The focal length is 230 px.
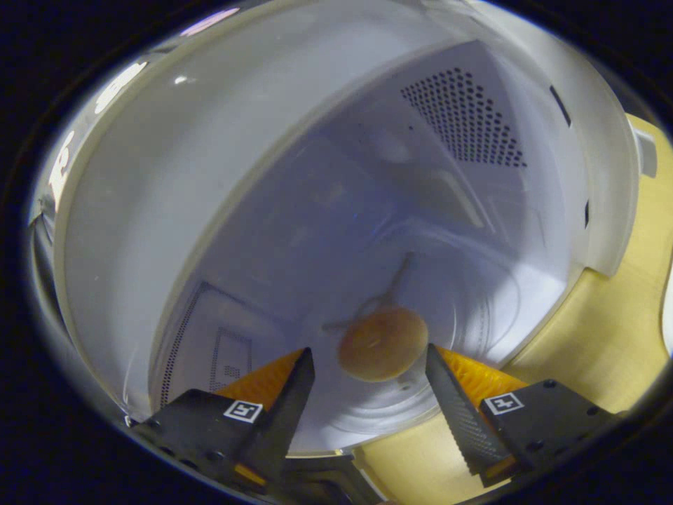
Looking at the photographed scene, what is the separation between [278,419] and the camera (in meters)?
0.07

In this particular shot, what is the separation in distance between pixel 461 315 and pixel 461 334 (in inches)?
0.74

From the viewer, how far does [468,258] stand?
0.620 ft

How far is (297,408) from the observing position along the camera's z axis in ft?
0.31

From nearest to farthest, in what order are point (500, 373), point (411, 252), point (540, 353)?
point (500, 373) → point (540, 353) → point (411, 252)

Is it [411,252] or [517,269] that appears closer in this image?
[517,269]

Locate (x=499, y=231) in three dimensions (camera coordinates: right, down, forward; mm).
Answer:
(129, -21, 143)

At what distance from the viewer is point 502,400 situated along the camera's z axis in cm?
5.1

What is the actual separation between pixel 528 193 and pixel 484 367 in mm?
111

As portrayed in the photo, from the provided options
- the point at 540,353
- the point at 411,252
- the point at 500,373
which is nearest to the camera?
the point at 500,373

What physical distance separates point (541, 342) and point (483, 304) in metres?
0.07

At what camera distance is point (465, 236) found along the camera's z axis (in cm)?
19.8

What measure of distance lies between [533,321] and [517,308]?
20 mm

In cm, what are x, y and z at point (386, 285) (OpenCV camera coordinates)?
(5.5, 4.2, 24.1)

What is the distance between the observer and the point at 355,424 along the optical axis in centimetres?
16.1

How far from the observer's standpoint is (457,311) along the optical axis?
169mm

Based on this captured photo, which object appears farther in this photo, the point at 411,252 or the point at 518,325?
the point at 411,252

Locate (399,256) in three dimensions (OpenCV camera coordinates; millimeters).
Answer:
(73, 5, 250)

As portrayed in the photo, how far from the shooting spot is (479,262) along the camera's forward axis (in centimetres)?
17.8

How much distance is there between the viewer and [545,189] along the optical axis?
68mm

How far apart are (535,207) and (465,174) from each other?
5.2 centimetres

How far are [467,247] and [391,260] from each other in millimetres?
89

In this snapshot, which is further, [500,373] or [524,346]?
[524,346]
